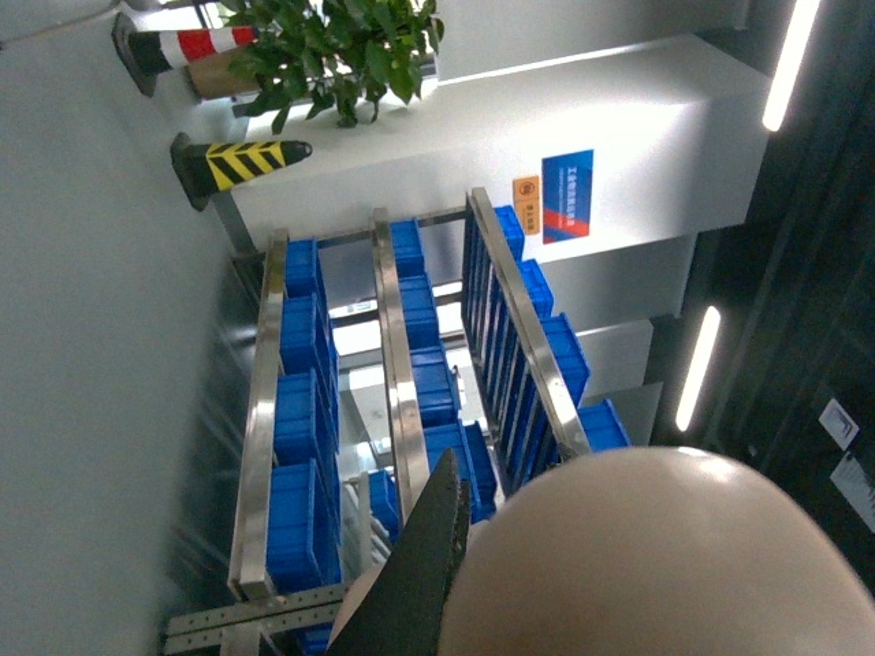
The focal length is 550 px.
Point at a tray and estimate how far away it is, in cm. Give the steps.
Location: (643, 561)
Opposite edges: (468, 551), (838, 551)
Apparent span = 838 − 468 = 370 px
True span ≈ 4.8 cm
Depth = focal length × true span ÷ apparent span = 550 × 4.8 ÷ 370 = 7.1 cm
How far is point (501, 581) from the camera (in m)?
0.072
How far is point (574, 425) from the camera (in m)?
1.855
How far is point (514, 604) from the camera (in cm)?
6.9
